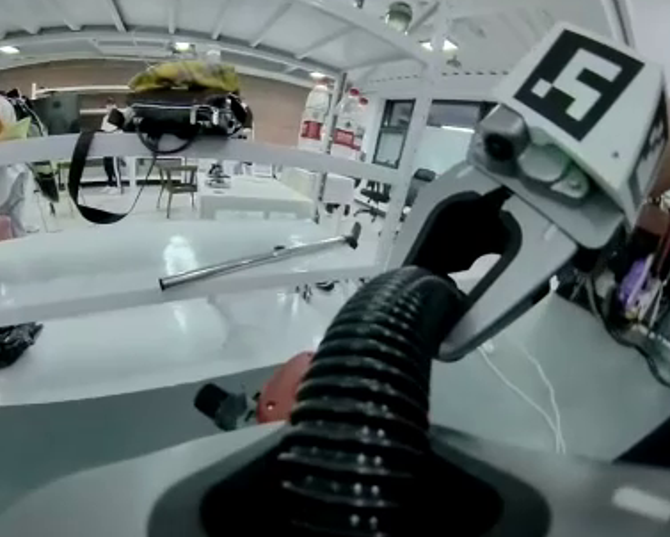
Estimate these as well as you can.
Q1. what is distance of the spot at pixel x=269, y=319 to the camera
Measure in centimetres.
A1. 138.0cm

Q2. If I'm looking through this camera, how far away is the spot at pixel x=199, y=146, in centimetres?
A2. 56.0cm

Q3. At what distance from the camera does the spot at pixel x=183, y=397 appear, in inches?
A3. 28.8in

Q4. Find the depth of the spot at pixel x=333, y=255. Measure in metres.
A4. 1.051m

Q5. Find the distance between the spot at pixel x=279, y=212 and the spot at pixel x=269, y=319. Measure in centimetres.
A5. 56.6cm

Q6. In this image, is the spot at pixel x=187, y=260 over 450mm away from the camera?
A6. Yep

